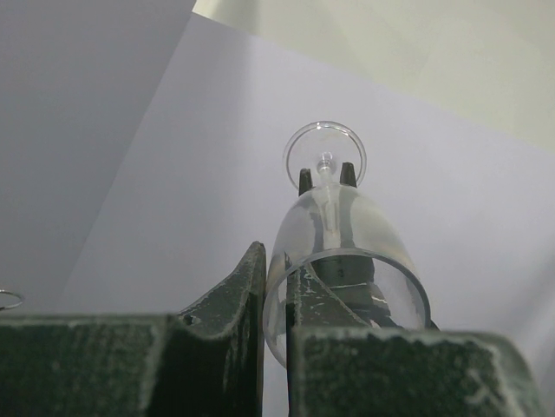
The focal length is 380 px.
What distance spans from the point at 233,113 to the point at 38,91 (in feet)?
1.17

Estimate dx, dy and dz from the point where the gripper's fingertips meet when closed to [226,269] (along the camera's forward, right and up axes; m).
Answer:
(0.635, -0.106, -0.109)

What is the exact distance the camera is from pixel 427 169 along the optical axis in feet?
2.38

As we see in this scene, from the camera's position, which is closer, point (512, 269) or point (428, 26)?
point (512, 269)

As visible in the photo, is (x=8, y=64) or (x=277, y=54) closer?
(x=8, y=64)

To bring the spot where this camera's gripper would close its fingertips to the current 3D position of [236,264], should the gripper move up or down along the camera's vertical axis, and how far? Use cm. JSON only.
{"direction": "down", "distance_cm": 9.7}

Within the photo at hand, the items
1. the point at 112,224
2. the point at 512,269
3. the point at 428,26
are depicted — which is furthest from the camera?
the point at 112,224

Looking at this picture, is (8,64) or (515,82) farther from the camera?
(515,82)

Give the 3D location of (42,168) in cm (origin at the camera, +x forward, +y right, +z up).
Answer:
(70.8, -43.2, 7.4)

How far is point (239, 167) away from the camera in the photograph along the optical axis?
2.640 feet

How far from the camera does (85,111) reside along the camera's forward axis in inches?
28.93

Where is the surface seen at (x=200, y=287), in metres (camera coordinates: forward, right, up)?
(0.795, -0.160, -0.167)

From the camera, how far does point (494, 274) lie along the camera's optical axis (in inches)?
26.64

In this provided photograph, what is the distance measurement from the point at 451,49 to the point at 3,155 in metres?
0.87

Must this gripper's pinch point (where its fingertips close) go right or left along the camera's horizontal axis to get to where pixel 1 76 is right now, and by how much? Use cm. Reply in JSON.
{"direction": "left", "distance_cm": 41.7}

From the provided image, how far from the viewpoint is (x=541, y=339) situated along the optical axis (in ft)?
2.12

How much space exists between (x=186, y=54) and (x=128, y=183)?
324 mm

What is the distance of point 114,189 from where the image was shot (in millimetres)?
878

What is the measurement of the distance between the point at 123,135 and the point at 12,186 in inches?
9.74

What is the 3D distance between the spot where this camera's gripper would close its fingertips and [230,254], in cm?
64.9

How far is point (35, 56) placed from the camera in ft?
2.01

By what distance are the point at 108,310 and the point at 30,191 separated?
11.95 inches

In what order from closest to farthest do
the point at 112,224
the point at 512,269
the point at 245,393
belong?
1. the point at 245,393
2. the point at 512,269
3. the point at 112,224

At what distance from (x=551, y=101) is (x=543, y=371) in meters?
0.52

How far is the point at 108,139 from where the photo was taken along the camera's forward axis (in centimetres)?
81.9

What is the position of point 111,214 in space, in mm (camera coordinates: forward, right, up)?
(873, -379, -13)

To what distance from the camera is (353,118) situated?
0.77 m
